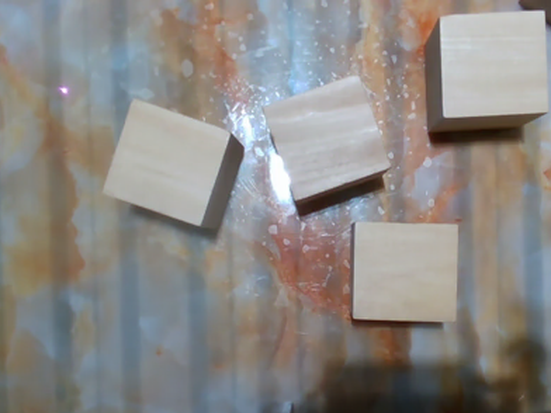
If you pan a magnifier upward starting at the photo's bottom edge, which of the shadowed block located at (325,131) or the wooden cube located at (487,48) does it pass over first?
Answer: The shadowed block.
To centre the wooden cube located at (487,48), which direction would be counterproductive to pan, right or left?
Answer: Left.
In pixel coordinates with the origin at the top-left and y increasing downward, which has the smaller y value: the wooden cube located at (487,48) or the shadowed block located at (325,131)?
Answer: The wooden cube.
